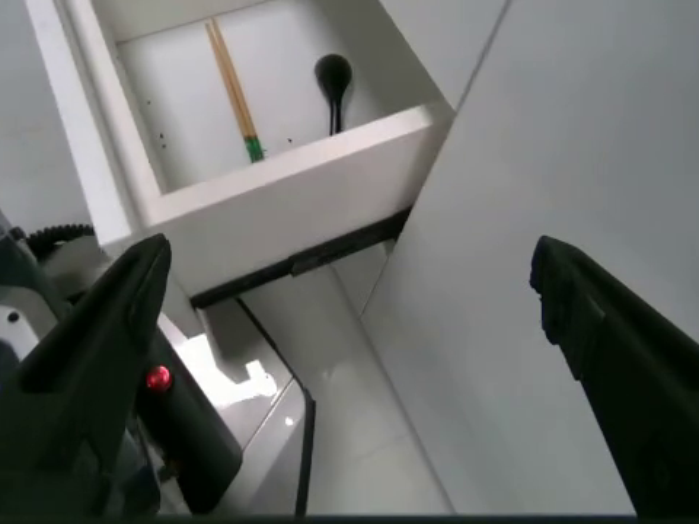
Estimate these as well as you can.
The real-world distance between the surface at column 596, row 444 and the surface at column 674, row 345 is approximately twenty-four centimetres.
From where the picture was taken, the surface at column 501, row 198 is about twenty-eight centimetres away.
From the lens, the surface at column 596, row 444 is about twenty-eight centimetres away.
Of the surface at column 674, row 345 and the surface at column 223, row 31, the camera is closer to the surface at column 674, row 345.
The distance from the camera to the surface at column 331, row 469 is fifty-nine centimetres.
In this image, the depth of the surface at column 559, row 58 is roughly twenty centimetres.
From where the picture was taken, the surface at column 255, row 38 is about fifty centimetres away.
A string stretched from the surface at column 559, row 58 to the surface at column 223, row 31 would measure forty centimetres.
